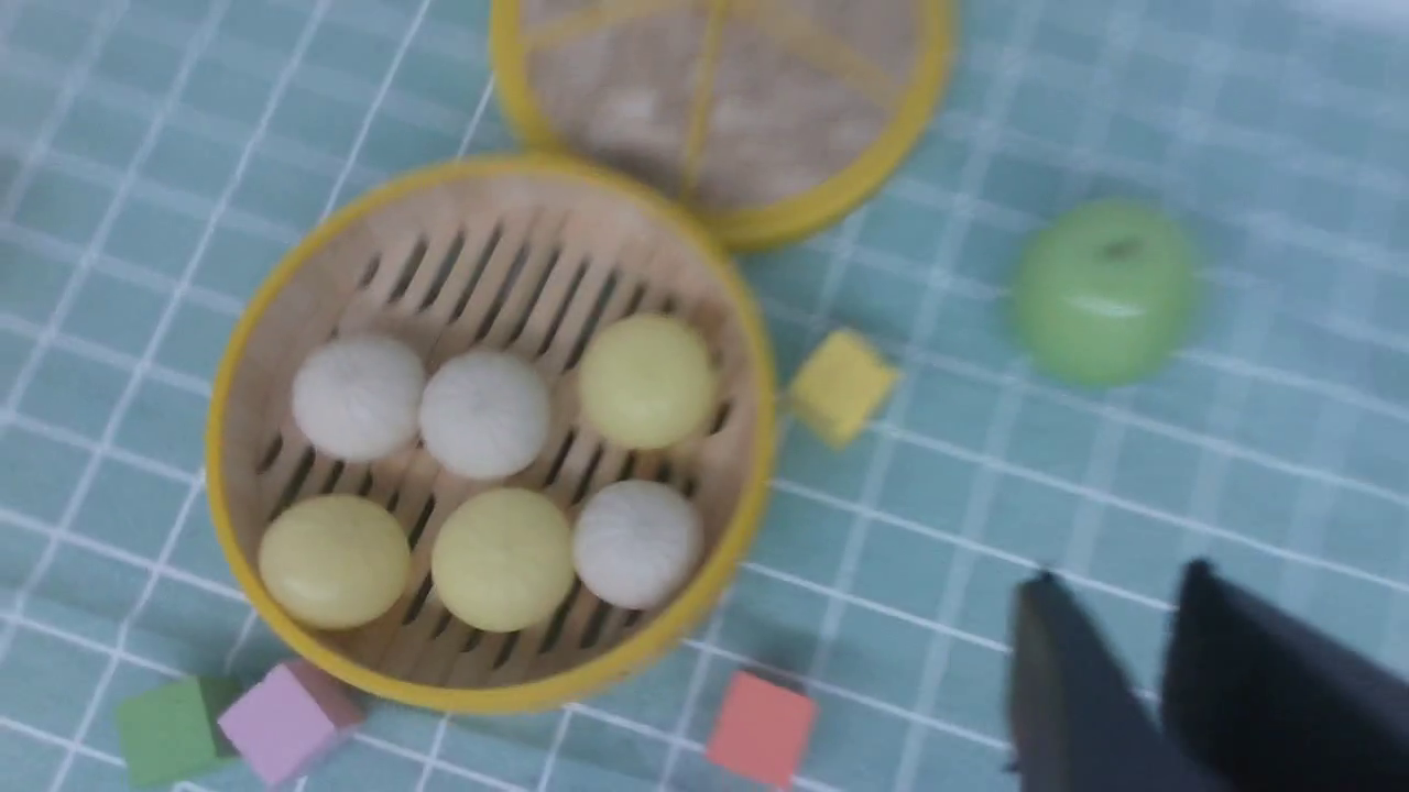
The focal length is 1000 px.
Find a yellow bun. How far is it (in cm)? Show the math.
Position in the image: (501, 553)
Endpoints: (495, 490), (508, 630)
Span in pixels = √((508 − 495)² + (630 − 490)²) = 141 px
Actual span ≈ 5.8 cm
Distance = focal length × actual span ÷ span in pixels = 1000 × 5.8 ÷ 141 = 41.1 cm
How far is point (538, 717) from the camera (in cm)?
44.5
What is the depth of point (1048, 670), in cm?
9.1
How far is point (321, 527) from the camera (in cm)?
39.4
